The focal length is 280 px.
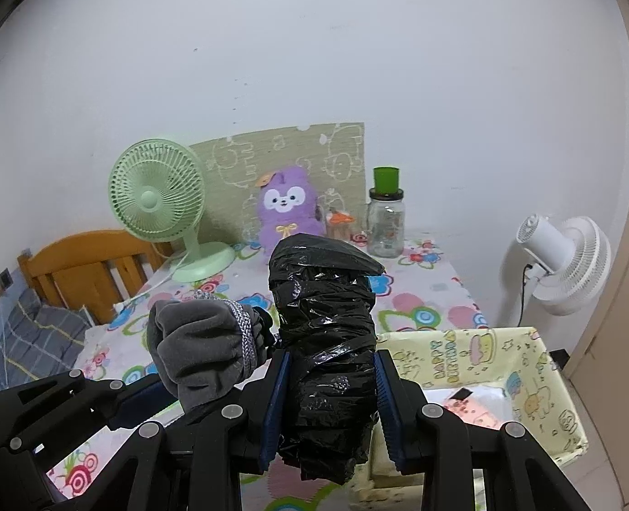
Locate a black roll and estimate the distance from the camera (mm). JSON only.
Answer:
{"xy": [327, 340], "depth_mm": 110}

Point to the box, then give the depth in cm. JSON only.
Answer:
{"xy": [556, 385], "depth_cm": 16.0}

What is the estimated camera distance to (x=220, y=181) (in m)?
0.68

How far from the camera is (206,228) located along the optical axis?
2.436ft

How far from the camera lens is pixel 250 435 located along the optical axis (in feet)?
0.22

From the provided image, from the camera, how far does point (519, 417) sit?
202mm

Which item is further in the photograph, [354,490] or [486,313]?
[486,313]

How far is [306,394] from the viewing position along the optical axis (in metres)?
0.09

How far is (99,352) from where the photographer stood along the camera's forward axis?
0.39 m

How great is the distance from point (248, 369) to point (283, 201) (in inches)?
20.26

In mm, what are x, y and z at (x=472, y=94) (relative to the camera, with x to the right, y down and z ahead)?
(379, -416, 535)

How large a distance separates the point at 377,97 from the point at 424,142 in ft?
0.52

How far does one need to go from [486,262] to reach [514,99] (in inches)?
19.66

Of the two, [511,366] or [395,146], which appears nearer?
[511,366]

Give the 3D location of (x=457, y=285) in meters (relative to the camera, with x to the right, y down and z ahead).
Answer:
(0.267, 0.051, 0.476)

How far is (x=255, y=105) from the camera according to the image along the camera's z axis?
0.59m

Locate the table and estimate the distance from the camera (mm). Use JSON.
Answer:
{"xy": [424, 312], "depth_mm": 420}

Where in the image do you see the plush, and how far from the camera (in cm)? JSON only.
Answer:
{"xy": [288, 212], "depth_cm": 59.4}

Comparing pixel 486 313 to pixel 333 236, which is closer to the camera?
pixel 333 236

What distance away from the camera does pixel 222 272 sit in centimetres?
61.0

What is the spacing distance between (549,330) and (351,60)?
126.2 centimetres
